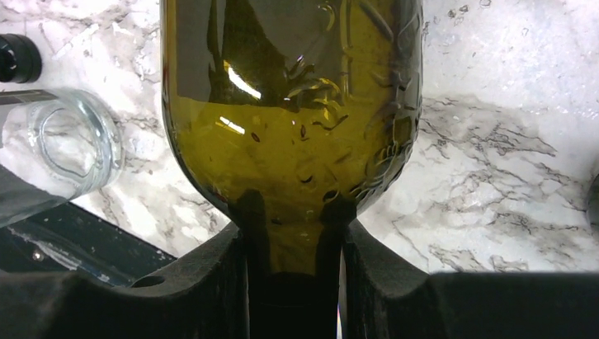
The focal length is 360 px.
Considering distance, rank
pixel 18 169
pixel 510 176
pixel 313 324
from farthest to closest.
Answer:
pixel 18 169 > pixel 510 176 > pixel 313 324

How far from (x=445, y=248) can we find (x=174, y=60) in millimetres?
222

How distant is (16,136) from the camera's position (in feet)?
0.958

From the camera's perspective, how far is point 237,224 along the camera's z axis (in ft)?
0.363

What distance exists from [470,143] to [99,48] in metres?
0.292

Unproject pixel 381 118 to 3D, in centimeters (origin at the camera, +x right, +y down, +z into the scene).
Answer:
(2.3, -1.4, 9.9)

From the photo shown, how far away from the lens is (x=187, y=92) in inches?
3.93

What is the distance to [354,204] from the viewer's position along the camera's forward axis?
0.109m

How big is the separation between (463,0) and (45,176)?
0.338m

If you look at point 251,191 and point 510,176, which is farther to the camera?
point 510,176

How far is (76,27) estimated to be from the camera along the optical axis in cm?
29.5

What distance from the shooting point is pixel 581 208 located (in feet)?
0.708

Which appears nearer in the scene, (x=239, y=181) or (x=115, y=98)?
(x=239, y=181)

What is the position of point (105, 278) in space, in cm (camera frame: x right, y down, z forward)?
(-19.3, 10.8, 36.2)

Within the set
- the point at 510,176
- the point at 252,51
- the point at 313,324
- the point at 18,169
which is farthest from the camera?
the point at 18,169

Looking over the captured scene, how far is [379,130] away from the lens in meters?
0.100

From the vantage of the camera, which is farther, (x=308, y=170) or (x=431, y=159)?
(x=431, y=159)

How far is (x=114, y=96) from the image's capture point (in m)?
0.302

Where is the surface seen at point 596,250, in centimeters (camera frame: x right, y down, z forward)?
(19.0, 5.2, 22.0)

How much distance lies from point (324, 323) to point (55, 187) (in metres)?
0.278

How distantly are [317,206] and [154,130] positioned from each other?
23.6 cm

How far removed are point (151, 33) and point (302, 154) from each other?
9.22 inches

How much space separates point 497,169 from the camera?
22.5cm
